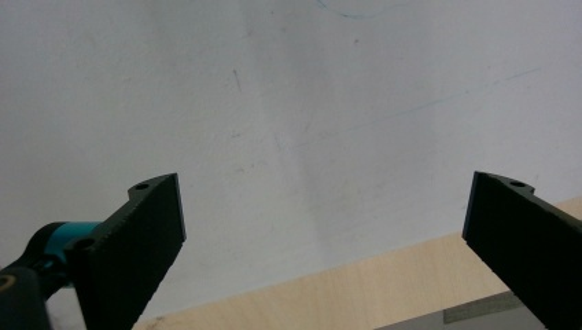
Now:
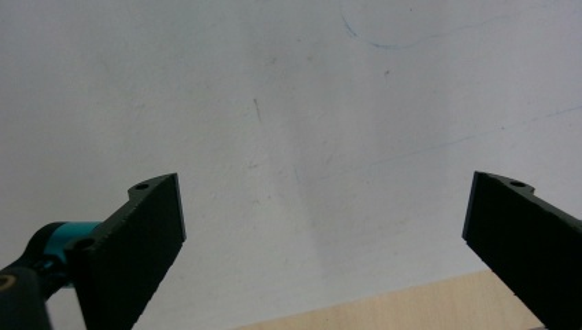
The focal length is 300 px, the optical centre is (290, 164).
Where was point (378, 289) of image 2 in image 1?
[361, 253]
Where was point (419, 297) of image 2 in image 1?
[401, 261]
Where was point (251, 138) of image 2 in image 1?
[233, 108]
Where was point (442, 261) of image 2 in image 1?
[420, 224]
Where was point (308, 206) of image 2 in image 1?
[290, 173]
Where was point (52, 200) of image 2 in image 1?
[46, 175]
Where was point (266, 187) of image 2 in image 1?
[250, 155]
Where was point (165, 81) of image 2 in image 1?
[149, 55]
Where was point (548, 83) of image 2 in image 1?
[505, 47]
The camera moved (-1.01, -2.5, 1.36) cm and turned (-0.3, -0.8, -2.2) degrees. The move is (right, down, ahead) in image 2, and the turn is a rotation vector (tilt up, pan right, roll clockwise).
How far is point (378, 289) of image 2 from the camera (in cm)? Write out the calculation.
Match in image 1: (361, 253)
Lens distortion: small
Without the rotation = (361, 253) rotated by (0.3, 0.8, 2.2) degrees = (362, 254)
Disparity in y = 254 - 289 = -35 px
Pixels from centre = 254 - 164 = 90 px
Depth = (focal length * move down - pixels from centre * move ahead) / disparity = (300 * (-2.5) - 90 * 1.36) / (-35) = (-750 - 122.4) / (-35) = -872.4 / (-35) = 24.9 cm
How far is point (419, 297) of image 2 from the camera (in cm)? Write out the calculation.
Match in image 1: (401, 261)
Lens distortion: small
Without the rotation = (401, 261) rotated by (0.3, 0.8, 2.2) degrees = (402, 264)
Disparity in y = 264 - 297 = -33 px
Pixels from centre = 264 - 164 = 100 px
Depth = (focal length * move down - pixels from centre * move ahead) / disparity = (300 * (-2.5) - 100 * 1.36) / (-33) = (-750 - 136) / (-33) = -886 / (-33) = 26.8 cm
